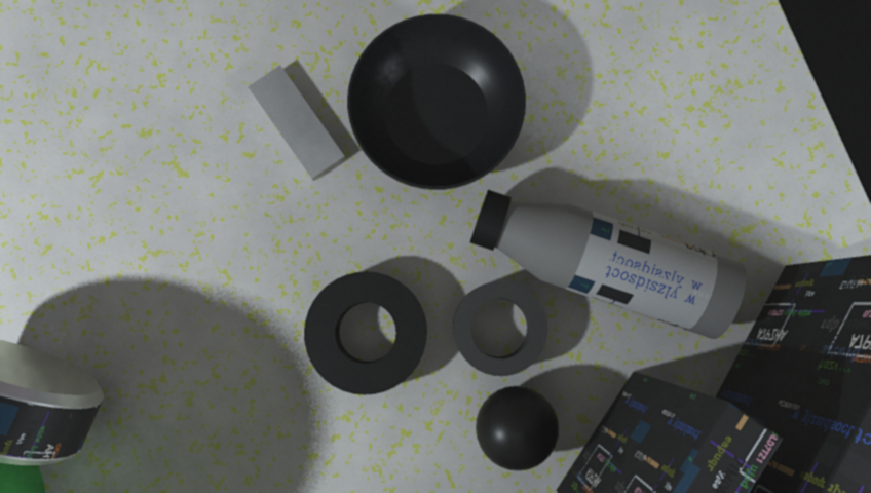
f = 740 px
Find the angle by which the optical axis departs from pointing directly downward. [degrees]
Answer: 5
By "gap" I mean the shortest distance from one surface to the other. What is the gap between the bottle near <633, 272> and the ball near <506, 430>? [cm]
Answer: 6
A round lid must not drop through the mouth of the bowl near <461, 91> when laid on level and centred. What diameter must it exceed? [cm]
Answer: 9
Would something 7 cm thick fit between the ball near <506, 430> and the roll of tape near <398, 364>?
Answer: no
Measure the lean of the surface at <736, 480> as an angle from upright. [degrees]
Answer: 90
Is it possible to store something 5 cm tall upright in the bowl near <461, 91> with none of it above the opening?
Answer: no
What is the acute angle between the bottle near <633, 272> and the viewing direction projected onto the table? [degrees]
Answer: 72
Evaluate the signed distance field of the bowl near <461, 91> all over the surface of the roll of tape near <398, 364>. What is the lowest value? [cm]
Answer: 5
